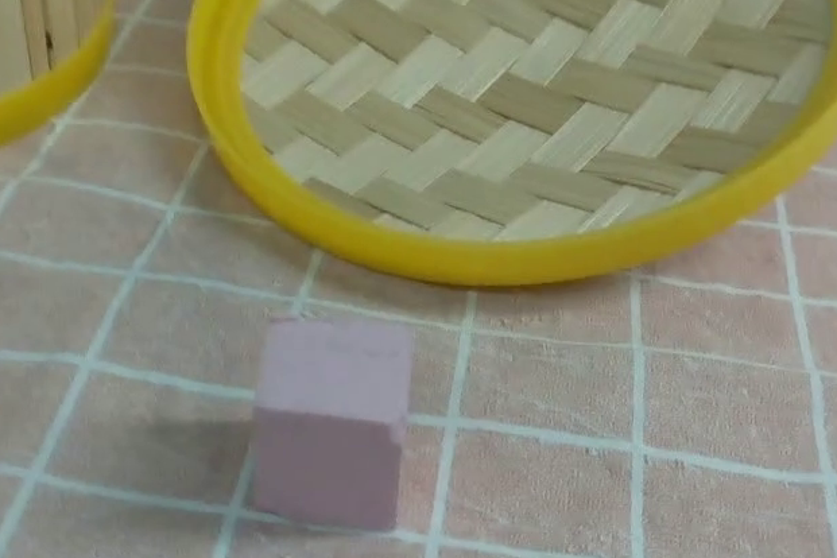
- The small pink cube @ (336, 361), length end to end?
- 4.8 centimetres.
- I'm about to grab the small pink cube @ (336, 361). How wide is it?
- 3.4 centimetres.
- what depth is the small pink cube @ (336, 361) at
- 27.9 centimetres.
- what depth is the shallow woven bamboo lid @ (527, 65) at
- 41.8 centimetres.
